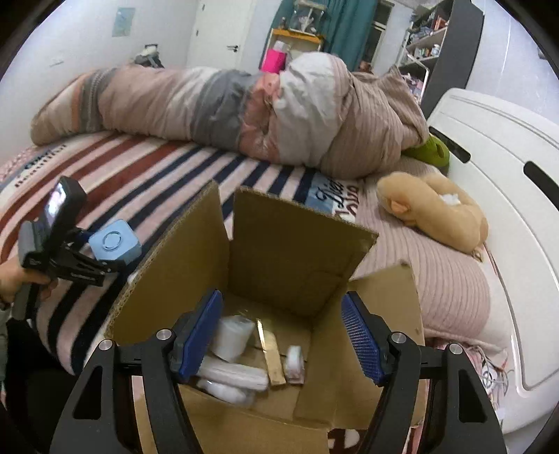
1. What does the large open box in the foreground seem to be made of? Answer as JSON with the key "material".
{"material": "cardboard"}
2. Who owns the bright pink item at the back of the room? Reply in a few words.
Can't tell from the photo.
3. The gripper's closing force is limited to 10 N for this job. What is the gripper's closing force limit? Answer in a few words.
10 N
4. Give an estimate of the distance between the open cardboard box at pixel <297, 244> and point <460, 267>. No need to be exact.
13 in
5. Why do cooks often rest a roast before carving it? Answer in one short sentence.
Resting helps the meat keep more of its juices when it is cut.
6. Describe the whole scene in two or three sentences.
An open cardboard box holding a few white items sits in front of a bed with a striped cover and a bunched-up blanket. A tan, plush-looking item lies on the right side of the bed, and a black mechanical gripper is at the left. Black and blue gripper fingers also show at the bottom edge of the photo.
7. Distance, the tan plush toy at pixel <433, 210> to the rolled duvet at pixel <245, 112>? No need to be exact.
20 in
